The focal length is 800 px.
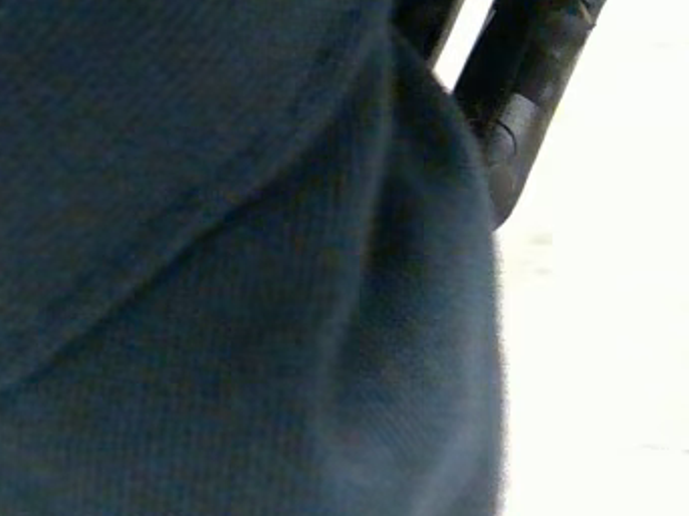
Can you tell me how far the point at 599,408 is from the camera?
0.469 meters

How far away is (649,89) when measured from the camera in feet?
1.714

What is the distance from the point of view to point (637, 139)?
51.4cm

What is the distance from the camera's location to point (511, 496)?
45.8 cm

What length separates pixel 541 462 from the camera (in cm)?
46.2

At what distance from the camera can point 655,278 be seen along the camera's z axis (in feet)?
1.603

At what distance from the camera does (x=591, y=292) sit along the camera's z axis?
19.22 inches

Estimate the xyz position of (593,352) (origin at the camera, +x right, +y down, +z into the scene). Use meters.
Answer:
(0.139, 0.053, 0.478)

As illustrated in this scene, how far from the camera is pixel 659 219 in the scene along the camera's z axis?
0.498 metres

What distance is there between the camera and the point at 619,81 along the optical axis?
0.526 metres
